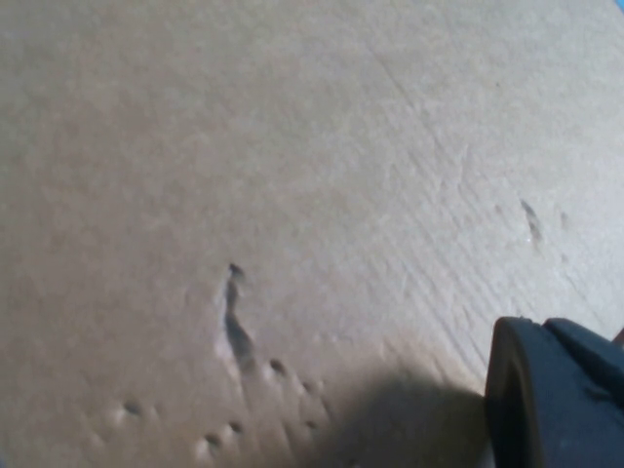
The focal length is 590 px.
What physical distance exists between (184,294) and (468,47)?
143 mm

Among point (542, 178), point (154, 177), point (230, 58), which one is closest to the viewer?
point (154, 177)

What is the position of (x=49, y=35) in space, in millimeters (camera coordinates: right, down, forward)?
(-57, -44, 129)

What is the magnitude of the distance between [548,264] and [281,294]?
0.091m

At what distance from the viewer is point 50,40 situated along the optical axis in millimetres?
128

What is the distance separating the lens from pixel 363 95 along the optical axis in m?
0.170

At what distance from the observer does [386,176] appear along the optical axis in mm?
160

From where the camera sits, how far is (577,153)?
8.36 inches

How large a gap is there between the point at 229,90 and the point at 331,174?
3.3 centimetres

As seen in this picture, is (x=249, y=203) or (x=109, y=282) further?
(x=249, y=203)

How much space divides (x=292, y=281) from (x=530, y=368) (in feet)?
0.178

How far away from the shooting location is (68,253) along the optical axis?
110 millimetres

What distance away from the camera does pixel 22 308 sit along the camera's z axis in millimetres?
103

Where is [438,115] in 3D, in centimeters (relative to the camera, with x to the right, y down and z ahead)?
(3.8, -3.8, 18.3)

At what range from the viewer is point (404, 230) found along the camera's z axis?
0.507 feet

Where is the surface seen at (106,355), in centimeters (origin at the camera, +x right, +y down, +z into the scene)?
(-3.7, 2.0, 10.6)

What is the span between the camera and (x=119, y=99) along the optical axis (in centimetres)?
13.0

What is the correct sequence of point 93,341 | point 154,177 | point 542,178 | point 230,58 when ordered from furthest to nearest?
point 542,178 → point 230,58 → point 154,177 → point 93,341

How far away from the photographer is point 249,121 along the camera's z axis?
145mm

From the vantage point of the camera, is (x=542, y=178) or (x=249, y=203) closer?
(x=249, y=203)

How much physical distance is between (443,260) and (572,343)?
55 millimetres

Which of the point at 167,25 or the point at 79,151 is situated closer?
the point at 79,151
